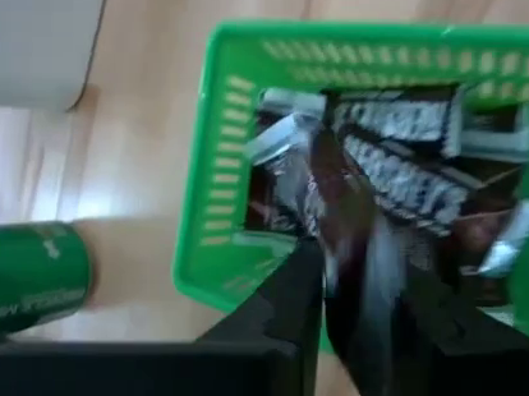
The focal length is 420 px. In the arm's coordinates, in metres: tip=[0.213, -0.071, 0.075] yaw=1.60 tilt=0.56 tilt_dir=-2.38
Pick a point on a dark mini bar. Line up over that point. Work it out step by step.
Dark mini bar: at (339, 211)
Going straight down, the gripper lands at: (398, 234)
Error right in the picture ≈ 0.005 m (measured in the arm's xy plane; from this camera angle, the point appears left of the landing spot)
Error up in the picture ≈ 0.013 m
Picture right, in the arm's axes = (cos(yaw), sin(yaw)) = (cos(1.60), sin(1.60)) = (-0.029, 1.000)
Picture up, in the arm's axes = (-sin(yaw), cos(yaw)) = (-1.000, -0.029)
Move = error right × picture right + error up × picture up = 0.005 × (-0.029, 1.000) + 0.013 × (-1.000, -0.029) = (-0.013, 0.005) m
Goal = tip + move = (0.213, -0.071) + (-0.013, 0.005) = (0.200, -0.066) m
Distance to move = √((-0.013)² + 0.005²) = 0.014 m
Already lined up (within 0.02 m)? 0.014 < 0.02, so yes
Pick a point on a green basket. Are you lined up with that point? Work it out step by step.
Green basket: at (234, 180)
Going straight down, the gripper lands at: (398, 234)
Error right in the picture ≈ -0.067 m
Error up in the picture ≈ 0.025 m
Picture right, in the arm's axes = (cos(yaw), sin(yaw)) = (cos(1.60), sin(1.60)) = (-0.029, 1.000)
Picture up, in the arm's axes = (-sin(yaw), cos(yaw)) = (-1.000, -0.029)
Move = error right × picture right + error up × picture up = -0.067 × (-0.029, 1.000) + 0.025 × (-1.000, -0.029) = (-0.023, -0.068) m
Goal = tip + move = (0.213, -0.071) + (-0.023, -0.068) = (0.190, -0.139) m
Distance to move = √((-0.023)² + (-0.068)²) = 0.072 m
Lined up (within 0.02 m)? 0.072 ≥ 0.02, so no
